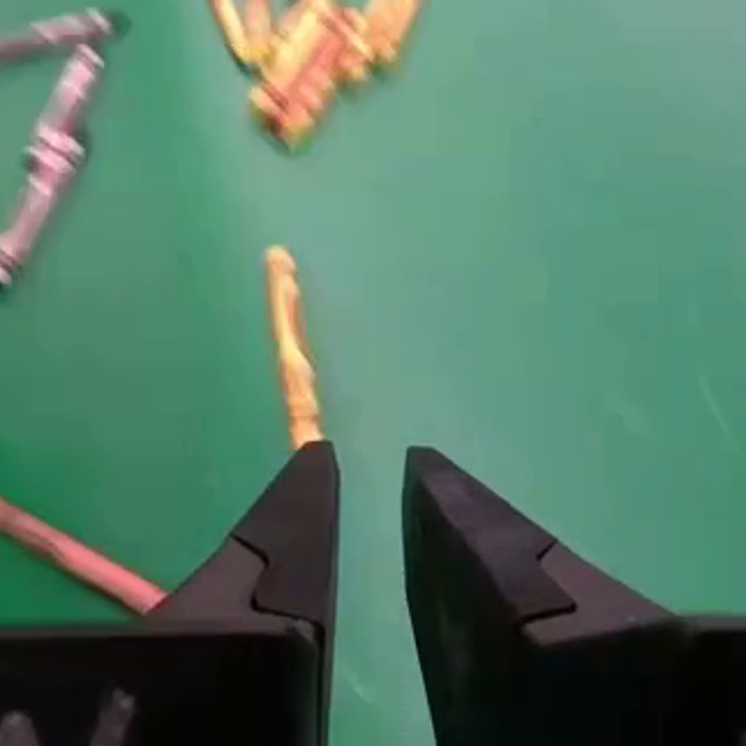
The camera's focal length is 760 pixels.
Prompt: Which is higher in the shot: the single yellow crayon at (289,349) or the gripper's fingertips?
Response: The single yellow crayon at (289,349)

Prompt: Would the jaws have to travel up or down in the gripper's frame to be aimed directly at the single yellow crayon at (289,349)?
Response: Down

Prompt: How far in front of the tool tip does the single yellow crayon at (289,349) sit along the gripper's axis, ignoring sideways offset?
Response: 5.7 in

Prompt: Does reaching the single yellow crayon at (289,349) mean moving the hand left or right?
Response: Left

